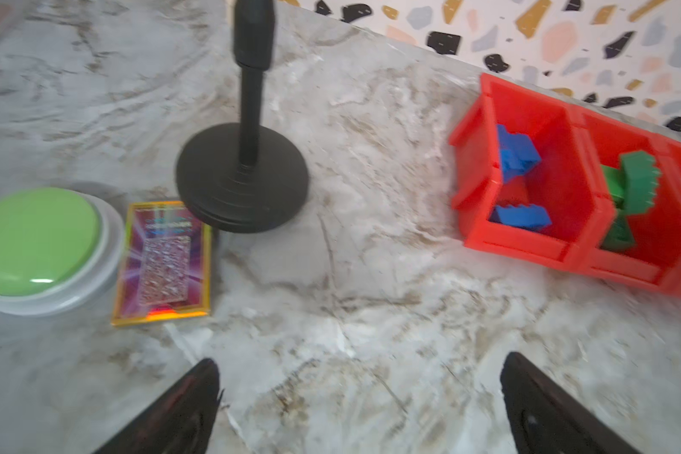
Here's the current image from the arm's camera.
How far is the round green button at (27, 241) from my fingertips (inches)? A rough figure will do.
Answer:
9 in
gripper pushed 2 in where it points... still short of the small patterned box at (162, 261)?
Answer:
yes
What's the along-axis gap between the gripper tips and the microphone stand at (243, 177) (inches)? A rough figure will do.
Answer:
7 in
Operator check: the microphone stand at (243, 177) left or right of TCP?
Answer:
left
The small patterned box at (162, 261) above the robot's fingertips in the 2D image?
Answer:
yes
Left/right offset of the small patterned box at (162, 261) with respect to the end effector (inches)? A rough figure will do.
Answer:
left 6 in
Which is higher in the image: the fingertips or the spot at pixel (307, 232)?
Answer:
the spot at pixel (307, 232)
